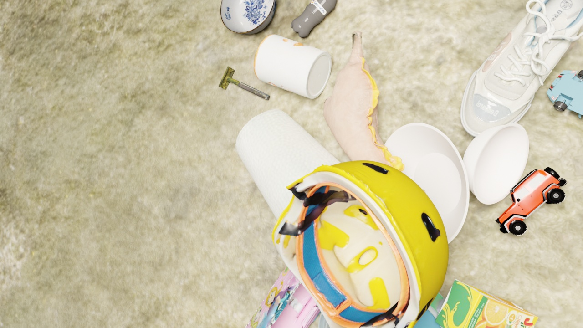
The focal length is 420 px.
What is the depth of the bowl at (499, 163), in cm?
55.7
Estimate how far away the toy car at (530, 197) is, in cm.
54.5
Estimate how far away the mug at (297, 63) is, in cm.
70.1
